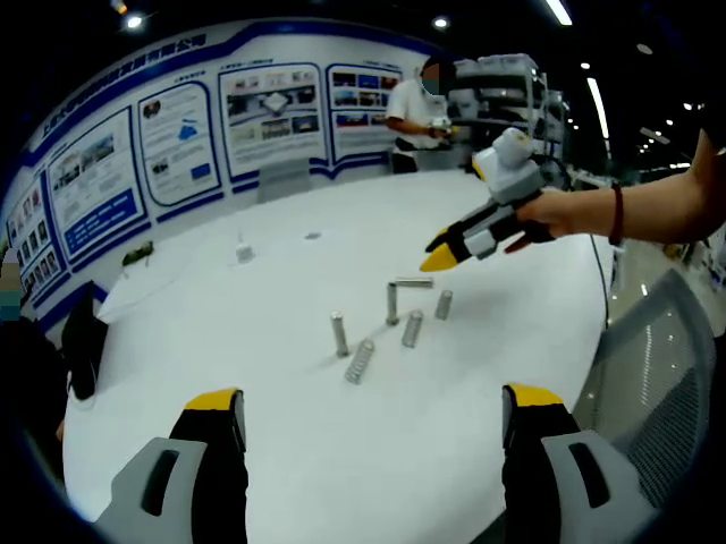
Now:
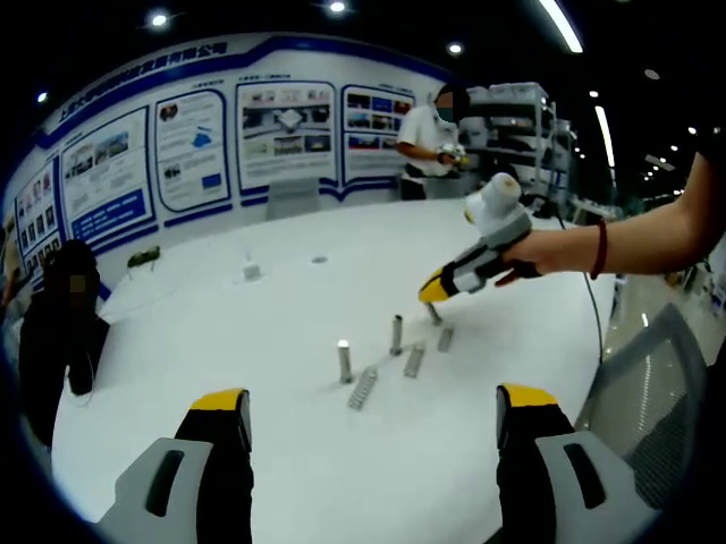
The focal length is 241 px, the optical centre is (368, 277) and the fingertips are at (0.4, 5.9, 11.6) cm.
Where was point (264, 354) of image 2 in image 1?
[259, 335]
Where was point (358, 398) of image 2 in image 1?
[355, 371]
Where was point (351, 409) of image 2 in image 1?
[348, 383]
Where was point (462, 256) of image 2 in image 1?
[470, 215]
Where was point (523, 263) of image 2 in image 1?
[537, 224]
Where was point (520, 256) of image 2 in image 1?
[534, 216]
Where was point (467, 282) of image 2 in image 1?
[481, 242]
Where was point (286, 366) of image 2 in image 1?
[281, 345]
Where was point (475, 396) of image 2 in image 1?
[477, 368]
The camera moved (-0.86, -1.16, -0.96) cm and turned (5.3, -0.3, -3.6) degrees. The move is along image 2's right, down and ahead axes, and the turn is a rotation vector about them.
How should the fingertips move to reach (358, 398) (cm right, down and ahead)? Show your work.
Match in image 1: (355, 371)
Lens distortion: small
Corrected for the turn = (355, 371) rotated by (-5.3, 0.3, 3.6) degrees = (349, 397)
Parallax in x = 349 - 358 = -9 px, too small to triangulate
Depth ~ 24.4 cm
Right of the camera ~ -1.1 cm
Down from the camera ~ 13.4 cm
Offset = (right, down, depth) - fingertips = (-1.1, 13.4, 24.4) - (0.4, 5.9, 11.6) = (-1.5, 7.5, 12.8) cm
Between the fingers? no
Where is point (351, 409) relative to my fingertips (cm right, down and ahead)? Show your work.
Match in image 1: (348, 383)
Lens distortion: noticeable, but triangulation still works here
Corrected for the turn = (348, 383) rotated by (-5.3, 0.3, 3.6) degrees = (341, 409)
Parallax in x = 341 - 351 = -10 px
Pixels from centre = 341 - 368 = -27 px
Depth = (focal length * move right - pixels from centre * move ahead) / parallax = (241 * (-0.86) - (-27) * (-0.96)) / (-10) = (-207.26 - 25.92) / (-10) = -233.18 / (-10) = 23.3 cm
Right of the camera ~ -1.9 cm
Down from the camera ~ 14.3 cm
Offset = (right, down, depth) - fingertips = (-1.9, 14.3, 23.3) - (0.4, 5.9, 11.6) = (-2.3, 8.4, 11.7) cm
Between the fingers? no
